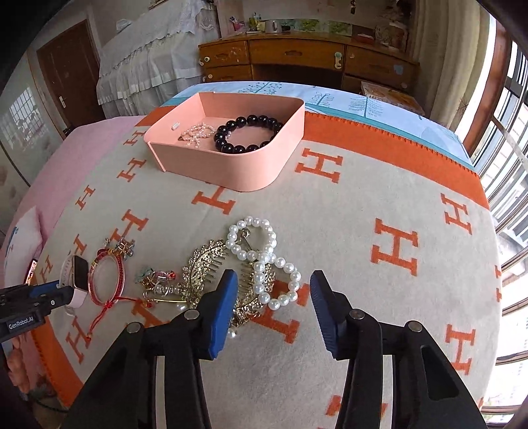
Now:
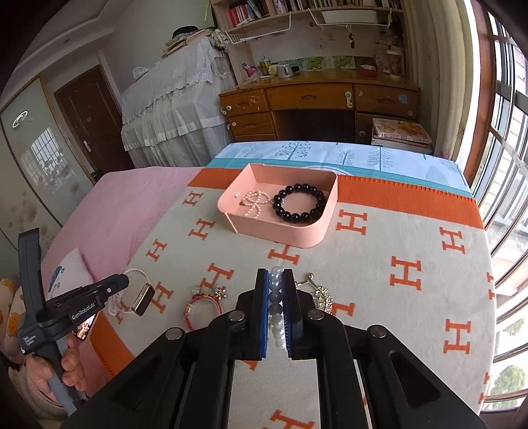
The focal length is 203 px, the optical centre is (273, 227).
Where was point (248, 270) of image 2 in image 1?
[163, 219]
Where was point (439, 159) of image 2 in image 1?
[437, 124]
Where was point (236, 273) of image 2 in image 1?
[149, 223]
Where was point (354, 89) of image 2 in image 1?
[346, 51]
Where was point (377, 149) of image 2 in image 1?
[363, 98]
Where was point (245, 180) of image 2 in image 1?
[188, 110]
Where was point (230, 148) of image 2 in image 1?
[191, 89]
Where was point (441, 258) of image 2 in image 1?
[443, 234]
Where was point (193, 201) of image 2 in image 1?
[133, 141]
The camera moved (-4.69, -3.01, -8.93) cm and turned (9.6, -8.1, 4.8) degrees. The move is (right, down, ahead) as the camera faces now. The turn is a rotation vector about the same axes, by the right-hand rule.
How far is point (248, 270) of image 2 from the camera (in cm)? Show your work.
Same point in image 1: (163, 219)
Lens distortion: too large to triangulate
Depth by eye ≈ 28.7 cm
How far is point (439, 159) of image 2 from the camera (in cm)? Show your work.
Same point in image 1: (437, 124)
Lens distortion: too large to triangulate
Depth by eye ≈ 34.4 cm
